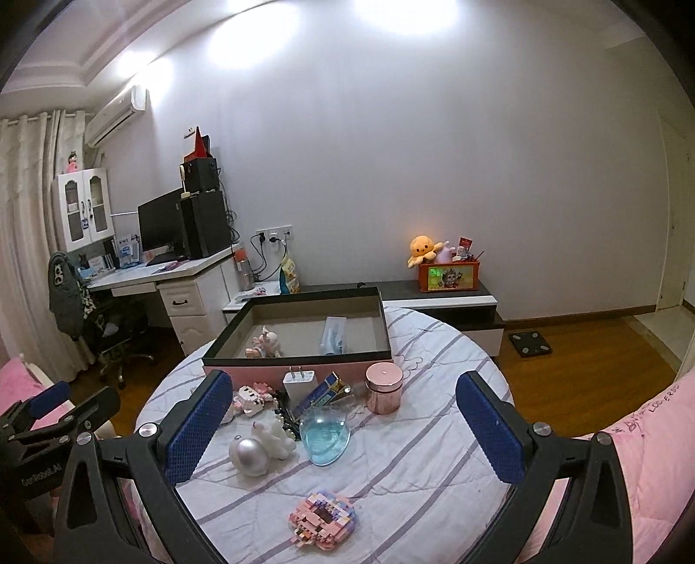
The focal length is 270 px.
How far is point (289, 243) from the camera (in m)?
1.614
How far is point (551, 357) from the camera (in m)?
1.228
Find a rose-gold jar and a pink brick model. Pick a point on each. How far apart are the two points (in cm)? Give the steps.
Rose-gold jar: at (385, 376), depth ≈ 30.3 cm
Pink brick model: at (324, 519), depth ≈ 16.9 cm
Gap across the image ≈ 11.6 cm
Depth gap = 30.3 - 16.9 = 13.4 cm
Total distance = √(gap across the image² + depth gap²) = √(11.6² + 13.4²) = 17.7 cm
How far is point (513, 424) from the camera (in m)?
0.064
